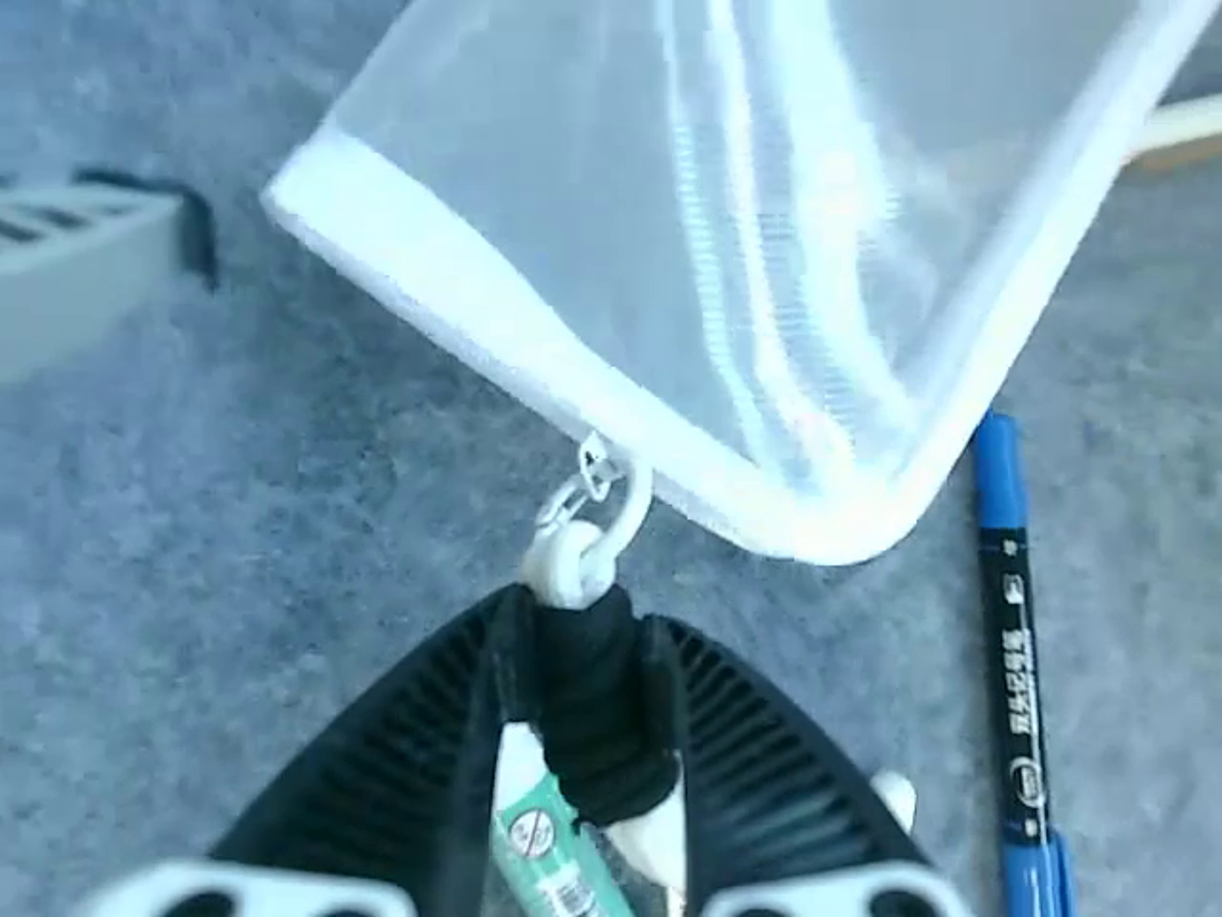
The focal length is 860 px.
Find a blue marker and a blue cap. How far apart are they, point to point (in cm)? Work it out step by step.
Blue marker: at (1033, 849), depth ≈ 19.8 cm
Blue cap: at (999, 478), depth ≈ 19.4 cm
Difference across the image ≈ 8.6 cm
Depth difference = 19.8 − 19.4 = 0.4 cm
Distance = √(difference across the image² + depth difference²) = √(8.6² + 0.4²) = 8.6 cm
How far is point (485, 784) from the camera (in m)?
0.096
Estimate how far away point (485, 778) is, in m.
0.096
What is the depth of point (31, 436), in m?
0.174
